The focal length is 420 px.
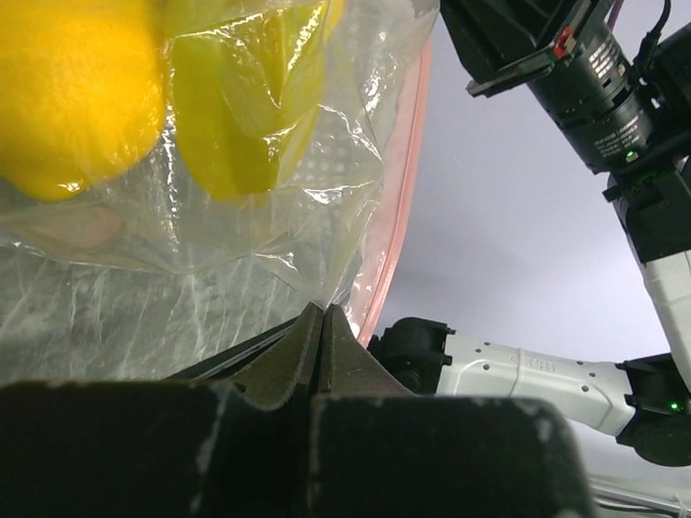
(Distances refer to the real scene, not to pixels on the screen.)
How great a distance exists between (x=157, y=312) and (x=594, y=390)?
0.424 meters

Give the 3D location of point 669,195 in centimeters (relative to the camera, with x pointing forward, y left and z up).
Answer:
(29.3, -22.9, 4.6)

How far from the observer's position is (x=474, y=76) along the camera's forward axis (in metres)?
0.281

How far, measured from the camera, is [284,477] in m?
0.060

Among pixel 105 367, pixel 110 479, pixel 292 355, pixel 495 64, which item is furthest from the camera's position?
pixel 495 64

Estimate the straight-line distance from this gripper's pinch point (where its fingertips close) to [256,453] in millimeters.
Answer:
100

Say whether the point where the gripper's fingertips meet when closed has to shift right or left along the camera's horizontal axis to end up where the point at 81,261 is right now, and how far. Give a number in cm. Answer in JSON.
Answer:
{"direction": "left", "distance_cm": 11.0}

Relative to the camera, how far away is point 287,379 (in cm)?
8.1

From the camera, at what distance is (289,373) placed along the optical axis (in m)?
0.084

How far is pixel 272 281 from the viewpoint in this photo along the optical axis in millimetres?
381

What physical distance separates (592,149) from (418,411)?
1.117ft

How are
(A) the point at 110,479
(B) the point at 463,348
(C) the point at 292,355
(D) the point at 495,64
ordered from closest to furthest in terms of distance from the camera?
(A) the point at 110,479 < (C) the point at 292,355 < (D) the point at 495,64 < (B) the point at 463,348

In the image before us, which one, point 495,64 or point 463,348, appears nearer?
point 495,64

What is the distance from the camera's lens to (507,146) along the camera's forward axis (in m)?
0.725

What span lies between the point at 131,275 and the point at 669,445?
0.504 m

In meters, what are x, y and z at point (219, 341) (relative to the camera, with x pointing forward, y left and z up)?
(0.305, 0.090, -0.058)

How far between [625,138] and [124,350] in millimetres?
345

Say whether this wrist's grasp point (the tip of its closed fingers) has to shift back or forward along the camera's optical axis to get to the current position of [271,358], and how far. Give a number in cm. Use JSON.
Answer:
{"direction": "back", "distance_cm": 5.7}

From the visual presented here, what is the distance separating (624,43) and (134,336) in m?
0.813

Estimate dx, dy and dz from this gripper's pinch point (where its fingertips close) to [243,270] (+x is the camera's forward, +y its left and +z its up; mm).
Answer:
(178, 72, 11)

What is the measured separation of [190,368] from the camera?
264 millimetres

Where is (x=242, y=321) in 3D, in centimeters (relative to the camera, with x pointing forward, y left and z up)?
(33.4, 8.0, -4.7)

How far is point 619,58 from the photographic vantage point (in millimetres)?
268

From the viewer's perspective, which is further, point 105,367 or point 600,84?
point 600,84

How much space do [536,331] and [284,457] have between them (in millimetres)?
777

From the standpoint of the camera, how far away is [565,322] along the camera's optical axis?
2.383ft

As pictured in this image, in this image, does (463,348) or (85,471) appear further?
(463,348)
